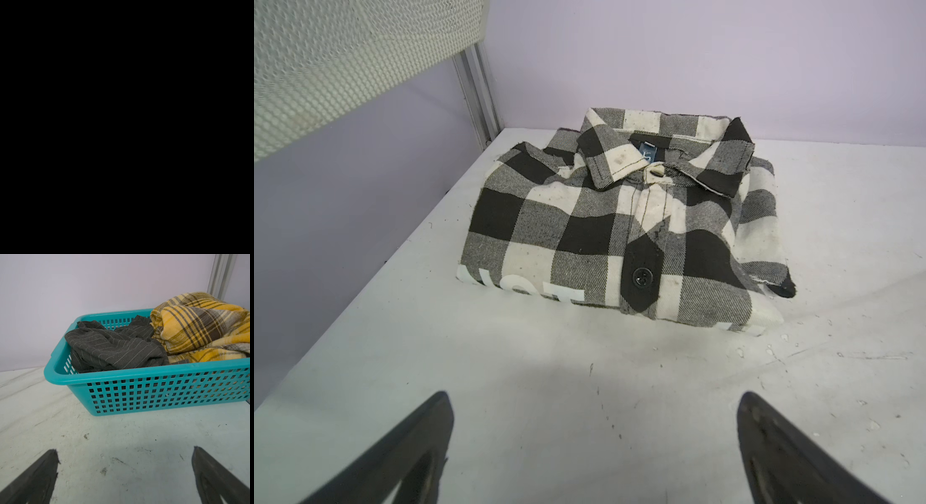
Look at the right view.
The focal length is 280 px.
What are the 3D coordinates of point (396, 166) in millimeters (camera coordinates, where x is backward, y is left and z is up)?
(-300, 200, 83)

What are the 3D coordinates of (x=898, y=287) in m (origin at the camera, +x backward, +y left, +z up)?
(-0.201, -0.229, -0.024)

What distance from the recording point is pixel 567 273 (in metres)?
0.20

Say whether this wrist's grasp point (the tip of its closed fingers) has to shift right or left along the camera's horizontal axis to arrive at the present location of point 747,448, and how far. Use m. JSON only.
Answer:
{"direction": "right", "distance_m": 0.047}

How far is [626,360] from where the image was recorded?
0.18 metres

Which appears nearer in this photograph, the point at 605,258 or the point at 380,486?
the point at 380,486

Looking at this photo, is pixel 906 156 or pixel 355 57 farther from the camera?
pixel 906 156

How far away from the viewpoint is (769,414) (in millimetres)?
79

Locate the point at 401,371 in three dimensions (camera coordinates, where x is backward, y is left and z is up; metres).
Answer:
(-0.195, 0.127, -0.075)

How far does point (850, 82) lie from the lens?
0.32 meters

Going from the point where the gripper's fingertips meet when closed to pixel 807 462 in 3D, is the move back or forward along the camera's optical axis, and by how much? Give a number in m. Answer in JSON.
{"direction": "back", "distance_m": 0.030}

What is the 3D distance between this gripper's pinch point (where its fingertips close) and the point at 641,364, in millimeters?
96

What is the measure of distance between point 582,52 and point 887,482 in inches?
17.62

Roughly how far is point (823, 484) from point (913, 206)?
0.33 metres

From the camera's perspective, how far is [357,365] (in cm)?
20.2

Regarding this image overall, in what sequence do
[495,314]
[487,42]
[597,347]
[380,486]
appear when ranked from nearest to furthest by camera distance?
[380,486] → [597,347] → [495,314] → [487,42]

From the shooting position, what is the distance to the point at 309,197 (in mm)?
229

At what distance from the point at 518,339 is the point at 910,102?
496mm

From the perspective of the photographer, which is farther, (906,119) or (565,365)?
(906,119)

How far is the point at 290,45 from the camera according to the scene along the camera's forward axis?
0.397 feet

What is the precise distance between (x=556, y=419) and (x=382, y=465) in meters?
0.11

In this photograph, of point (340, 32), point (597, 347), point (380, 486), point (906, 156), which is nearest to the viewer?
point (380, 486)

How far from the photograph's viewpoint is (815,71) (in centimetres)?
32.0

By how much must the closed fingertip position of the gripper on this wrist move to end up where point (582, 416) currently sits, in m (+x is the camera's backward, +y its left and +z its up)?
(-0.071, 0.007, -0.040)

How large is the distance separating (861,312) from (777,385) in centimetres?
8.8

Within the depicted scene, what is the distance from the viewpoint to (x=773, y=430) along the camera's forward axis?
0.249 feet
